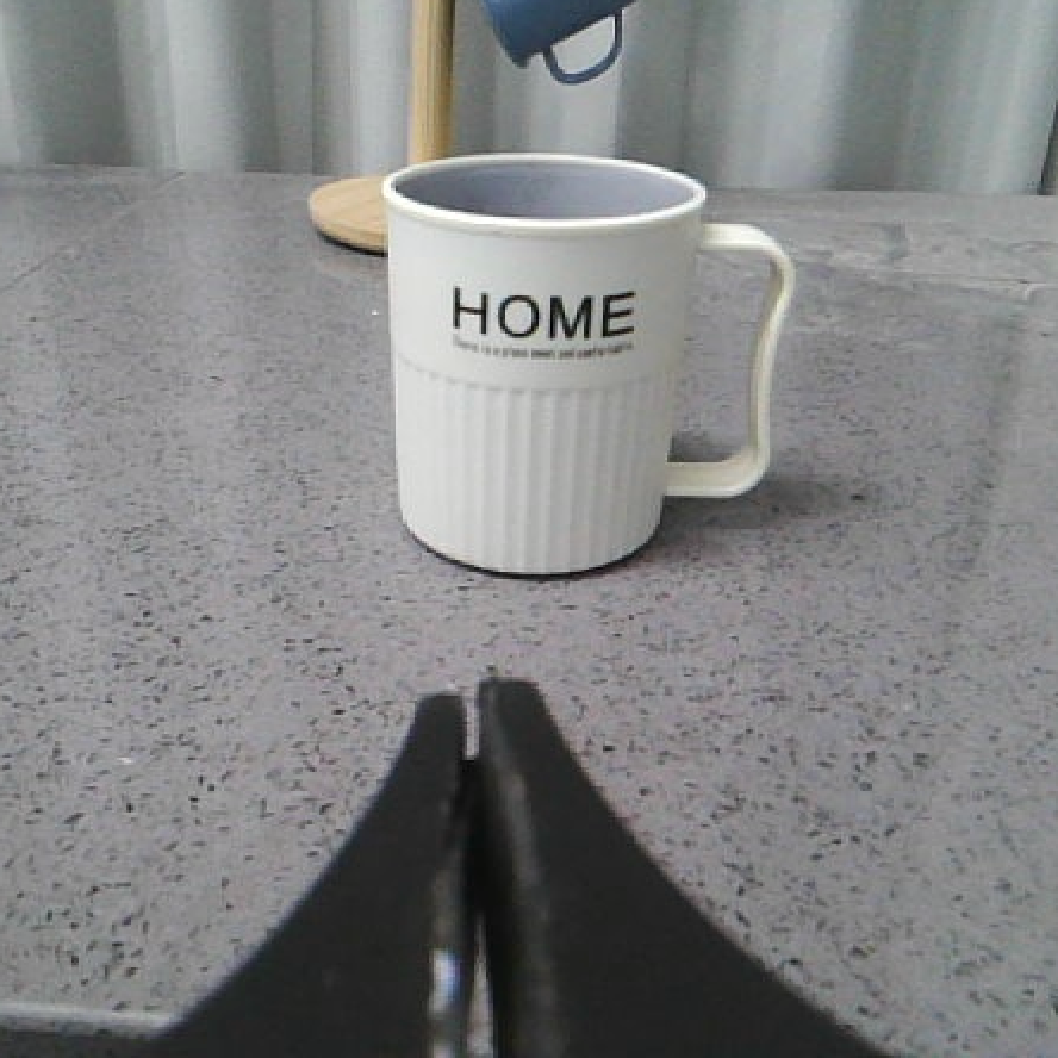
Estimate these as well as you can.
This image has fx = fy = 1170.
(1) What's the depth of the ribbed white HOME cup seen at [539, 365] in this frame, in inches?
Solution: Somewhere near 11.2 inches.
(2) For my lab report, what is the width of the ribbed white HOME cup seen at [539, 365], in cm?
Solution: I'd say 10.4 centimetres.
